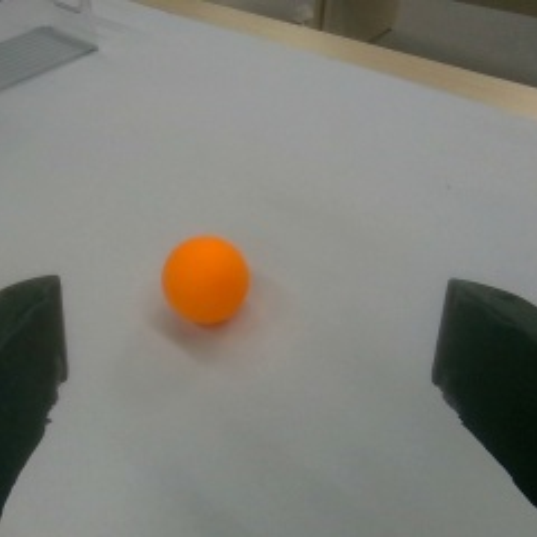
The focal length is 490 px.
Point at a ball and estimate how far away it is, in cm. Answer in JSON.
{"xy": [209, 278], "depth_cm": 21.4}
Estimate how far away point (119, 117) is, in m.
0.379
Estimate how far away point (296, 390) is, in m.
0.209
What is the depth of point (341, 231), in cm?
27.8
